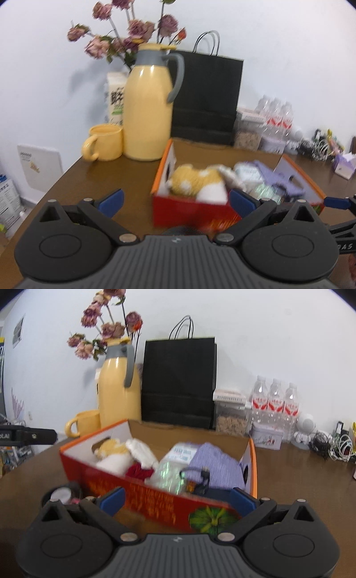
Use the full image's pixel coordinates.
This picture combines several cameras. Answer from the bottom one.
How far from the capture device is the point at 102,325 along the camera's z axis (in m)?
0.391

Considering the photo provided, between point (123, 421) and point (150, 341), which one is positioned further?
point (150, 341)

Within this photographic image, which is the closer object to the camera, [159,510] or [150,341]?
[159,510]

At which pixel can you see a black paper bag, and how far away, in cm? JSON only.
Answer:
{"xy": [179, 382], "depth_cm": 51.5}

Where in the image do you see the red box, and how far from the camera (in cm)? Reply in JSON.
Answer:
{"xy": [156, 502], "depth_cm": 19.2}

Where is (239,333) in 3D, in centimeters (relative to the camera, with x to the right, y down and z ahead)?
(22.8, -43.0, 47.1)

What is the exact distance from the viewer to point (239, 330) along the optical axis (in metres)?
0.465

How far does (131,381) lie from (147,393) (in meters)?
0.126

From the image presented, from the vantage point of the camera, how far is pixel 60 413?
0.912 metres

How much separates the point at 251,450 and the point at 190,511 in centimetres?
17.5

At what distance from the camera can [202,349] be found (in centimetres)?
44.3

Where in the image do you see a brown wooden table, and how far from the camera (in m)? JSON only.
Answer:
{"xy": [289, 478], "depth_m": 0.321}

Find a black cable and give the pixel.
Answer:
(200, 478)

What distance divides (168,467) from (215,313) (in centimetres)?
60.6

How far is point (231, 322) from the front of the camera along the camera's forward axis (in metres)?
0.461

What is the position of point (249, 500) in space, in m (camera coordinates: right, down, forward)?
(0.047, 0.034, 0.100)

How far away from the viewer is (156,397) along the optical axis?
55.9cm

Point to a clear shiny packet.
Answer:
[169, 473]

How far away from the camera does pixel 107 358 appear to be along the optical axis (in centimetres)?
41.8

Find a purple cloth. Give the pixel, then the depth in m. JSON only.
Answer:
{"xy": [220, 465], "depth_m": 0.280}

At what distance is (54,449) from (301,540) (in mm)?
574

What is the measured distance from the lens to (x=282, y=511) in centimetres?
7.6
